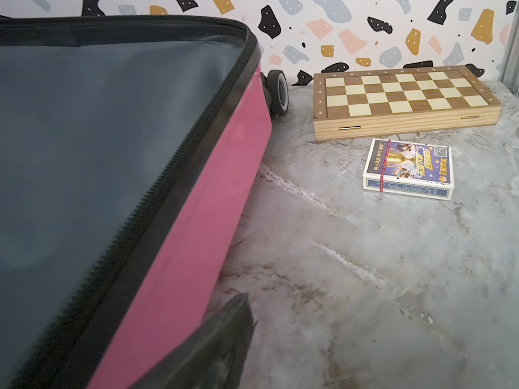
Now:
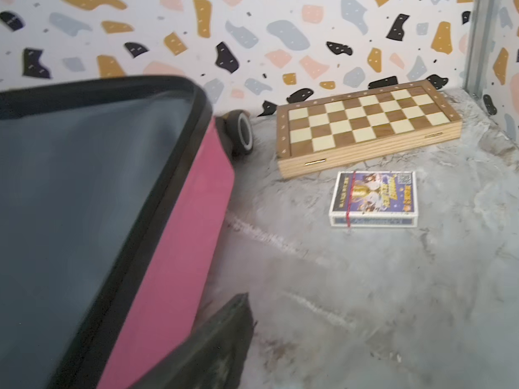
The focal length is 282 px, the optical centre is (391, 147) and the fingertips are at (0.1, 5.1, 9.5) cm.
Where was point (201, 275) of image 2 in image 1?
[234, 216]
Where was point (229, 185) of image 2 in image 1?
[267, 135]
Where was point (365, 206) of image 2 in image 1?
[400, 172]
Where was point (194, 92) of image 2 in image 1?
[246, 37]
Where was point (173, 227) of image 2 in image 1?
[211, 167]
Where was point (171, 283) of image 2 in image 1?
[206, 221]
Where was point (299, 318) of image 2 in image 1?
[329, 268]
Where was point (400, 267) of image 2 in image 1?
[433, 235]
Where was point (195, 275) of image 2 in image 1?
[228, 215]
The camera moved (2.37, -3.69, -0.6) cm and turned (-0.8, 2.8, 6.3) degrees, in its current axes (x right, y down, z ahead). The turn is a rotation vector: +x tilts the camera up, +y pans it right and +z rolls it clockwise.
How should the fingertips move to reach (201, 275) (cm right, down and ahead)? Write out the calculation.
Match in image 1: (234, 216)
Lens distortion: small, but non-square pixels can throw off triangulation
Depth ~ 21.9 cm
Right of the camera ~ -14.8 cm
Down from the camera ~ 9.3 cm
From the fingertips = (right, down, depth) - fingertips = (-14.8, 9.3, 21.9) - (0.1, 5.1, 9.5) = (-14.9, 4.2, 12.4) cm
Between the fingers? no
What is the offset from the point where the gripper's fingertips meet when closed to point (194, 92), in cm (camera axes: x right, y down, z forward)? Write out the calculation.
Match in image 1: (246, 37)
Lens distortion: small
Corrected for the turn = (246, 37) rotated by (0.8, -2.8, -6.3) degrees = (215, 47)
Parallax in y = 47 - 92 = -45 px
Pixels from centre = 47 - 147 = -100 px
Depth = (focal length * move down - pixels from centre * move ahead) / parallax = (282 * (-3.69) - (-100) * (-0.6)) / (-45) = (-1040.58 - 60) / (-45) = -1100.58 / (-45) = 24.5 cm
Right of the camera ~ -17.1 cm
Down from the camera ~ -4.4 cm
From the fingertips = (right, down, depth) - fingertips = (-17.1, -4.4, 24.5) - (0.1, 5.1, 9.5) = (-17.2, -9.5, 15.0) cm
Between the fingers? no
